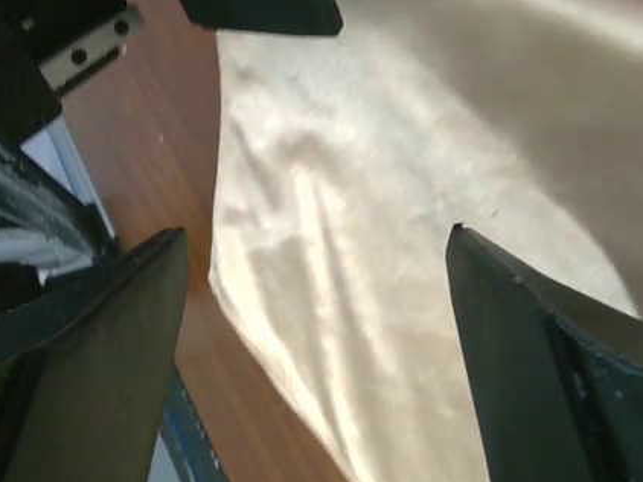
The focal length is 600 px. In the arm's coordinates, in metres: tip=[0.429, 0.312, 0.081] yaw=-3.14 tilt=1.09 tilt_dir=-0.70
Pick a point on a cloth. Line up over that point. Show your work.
Cloth: pixel (605, 127)
Spot straight below the gripper: (485, 194)
Gap right in the picture ~ 0.036 m
Gap up in the picture ~ 0.027 m
Picture right, in the arm's axes = (cos(yaw), sin(yaw)) = (cos(-3.14), sin(-3.14)) = (-1.000, -0.002)
Picture up, in the arm's axes = (-sin(yaw), cos(yaw)) = (0.002, -1.000)
Move = gap right * picture right + gap up * picture up = 0.036 * (-1.000, -0.002) + 0.027 * (0.002, -1.000) = (-0.036, -0.027) m
Target = tip + move = (0.429, 0.312) + (-0.036, -0.027) = (0.393, 0.285) m
Length of the move = sqrt((-0.036)**2 + (-0.027)**2) = 0.045 m
Already lined up (within 0.02 m)? 0.045 >= 0.02, so no
